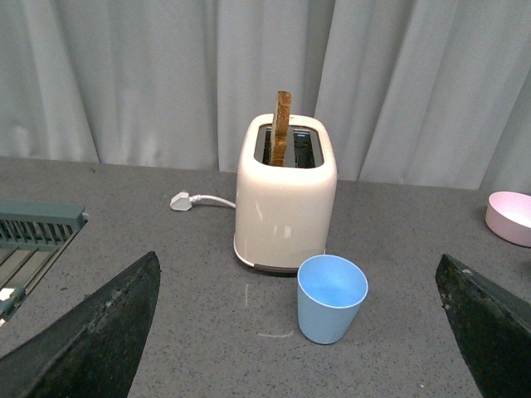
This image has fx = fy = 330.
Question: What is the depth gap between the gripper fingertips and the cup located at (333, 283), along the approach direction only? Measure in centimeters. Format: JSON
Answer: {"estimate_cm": 22.9}

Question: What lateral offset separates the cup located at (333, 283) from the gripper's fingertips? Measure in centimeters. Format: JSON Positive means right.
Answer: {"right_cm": 7.6}

